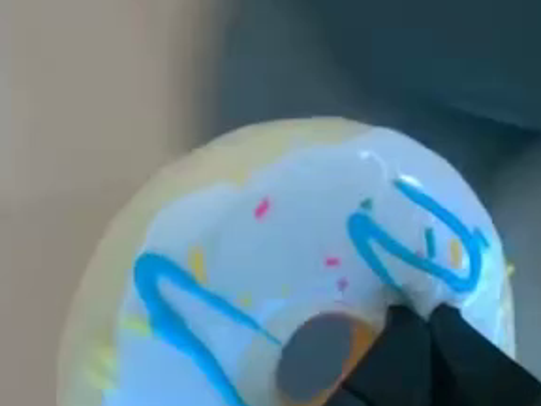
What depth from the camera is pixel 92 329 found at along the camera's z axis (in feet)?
0.331

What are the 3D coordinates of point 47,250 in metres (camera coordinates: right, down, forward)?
(-0.079, 0.018, 0.235)

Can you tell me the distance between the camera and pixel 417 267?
0.106 metres

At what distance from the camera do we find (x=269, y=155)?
0.343 ft

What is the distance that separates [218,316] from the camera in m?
0.100

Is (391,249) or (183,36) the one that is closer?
(391,249)

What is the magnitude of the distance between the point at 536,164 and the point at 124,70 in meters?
0.157

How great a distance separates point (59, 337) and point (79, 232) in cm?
3.9

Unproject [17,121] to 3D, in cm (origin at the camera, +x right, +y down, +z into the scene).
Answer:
(-9.0, -2.9, 24.1)

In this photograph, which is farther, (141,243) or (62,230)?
(62,230)

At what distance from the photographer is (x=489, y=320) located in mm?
110

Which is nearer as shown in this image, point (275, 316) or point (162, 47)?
point (275, 316)

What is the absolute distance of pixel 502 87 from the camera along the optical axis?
8.72 inches

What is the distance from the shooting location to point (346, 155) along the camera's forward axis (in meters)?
0.104

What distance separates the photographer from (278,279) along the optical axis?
0.335ft

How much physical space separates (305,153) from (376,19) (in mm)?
145

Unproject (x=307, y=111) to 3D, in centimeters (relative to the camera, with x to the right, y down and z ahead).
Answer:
(1.5, -3.5, 23.7)

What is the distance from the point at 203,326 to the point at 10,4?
0.631ft

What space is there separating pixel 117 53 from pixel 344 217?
6.53 inches

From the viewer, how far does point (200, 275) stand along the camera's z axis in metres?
0.100

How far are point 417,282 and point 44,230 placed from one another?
0.169 metres
